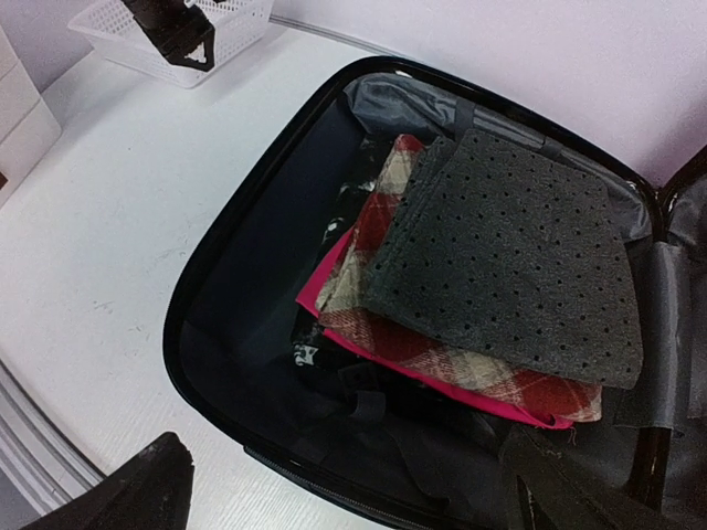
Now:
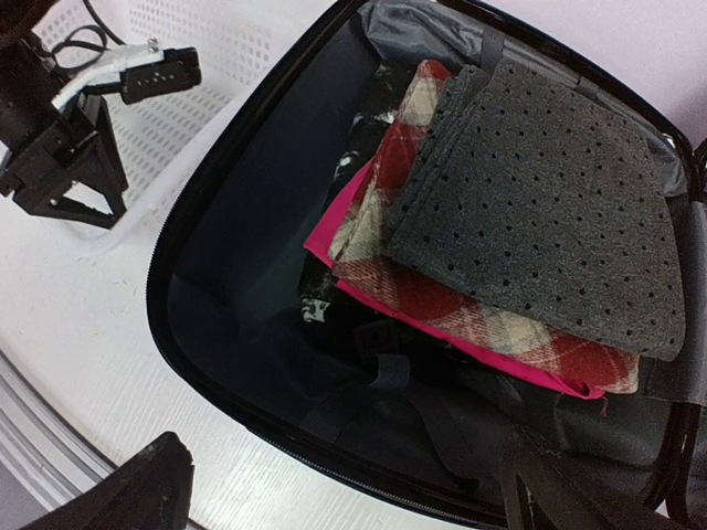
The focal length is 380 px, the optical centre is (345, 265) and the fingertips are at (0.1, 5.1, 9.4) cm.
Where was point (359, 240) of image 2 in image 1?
[340, 294]
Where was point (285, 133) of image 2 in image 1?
[280, 203]
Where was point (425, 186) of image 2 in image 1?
[395, 247]
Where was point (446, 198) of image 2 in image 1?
[413, 257]
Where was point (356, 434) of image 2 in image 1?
[340, 458]
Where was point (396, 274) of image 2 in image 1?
[371, 322]
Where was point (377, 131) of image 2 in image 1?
[360, 199]
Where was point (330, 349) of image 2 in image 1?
[319, 388]
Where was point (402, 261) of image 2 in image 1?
[376, 311]
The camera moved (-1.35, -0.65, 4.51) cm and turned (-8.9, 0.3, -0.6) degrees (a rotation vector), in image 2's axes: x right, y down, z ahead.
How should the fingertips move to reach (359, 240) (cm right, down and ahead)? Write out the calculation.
Match in image 1: (340, 294)
Lens distortion: small
Without the rotation = (340, 294) rotated by (8.9, -0.3, 0.6) degrees = (338, 235)
Parallax in x = 338 − 359 = -21 px
Pixels from centre = 338 − 345 = -7 px
Depth = (focal length × move right − pixels from centre × move ahead) ÷ parallax = (380 × (-1.35) − (-7) × 4.51) ÷ (-21) = (-513 − (-31.57)) ÷ (-21) = -481.43 ÷ (-21) = 22.9 cm
Right of the camera = (x − centre x) × depth ÷ focal length = (359 − 345) × 22.9 ÷ 380 = 0.8 cm
Down from the camera = (y − centre y) × depth ÷ focal length = (240 − 265) × 22.9 ÷ 380 = -1.5 cm
From the fingertips = (right, down, depth) − fingertips = (0.8, -1.5, 22.9) − (0.1, 5.1, 9.4) = (0.7, -6.6, 13.5) cm
If I closed now, would that point be between the fingertips? no
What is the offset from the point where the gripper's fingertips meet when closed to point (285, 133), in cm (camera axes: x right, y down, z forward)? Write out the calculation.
Match in image 1: (280, 203)
Lens distortion: small
Without the rotation = (280, 203) rotated by (8.9, -0.3, 0.6) degrees = (276, 139)
Parallax in x = 276 − 285 = -9 px, too small to triangulate
Depth ≈ 27.3 cm
Right of the camera ≈ -4.6 cm
Down from the camera ≈ -10.0 cm
From the fingertips = (right, down, depth) − fingertips = (-4.6, -10.0, 27.3) − (0.1, 5.1, 9.4) = (-4.7, -15.1, 17.9) cm
If I closed now, would that point be between the fingertips? no
